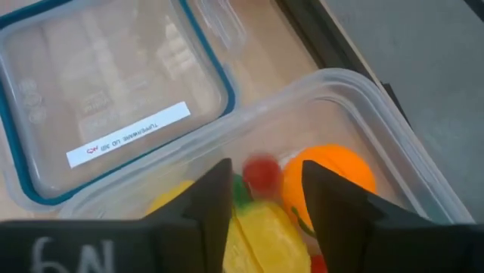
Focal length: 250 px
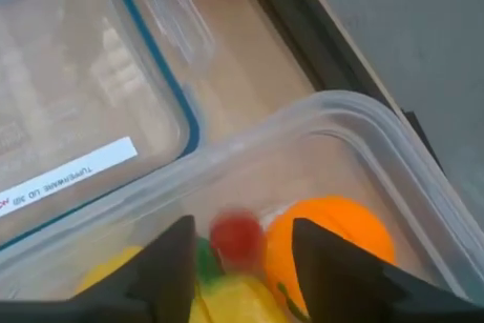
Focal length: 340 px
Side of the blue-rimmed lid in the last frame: left.
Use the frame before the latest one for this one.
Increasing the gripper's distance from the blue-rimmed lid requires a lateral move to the right.
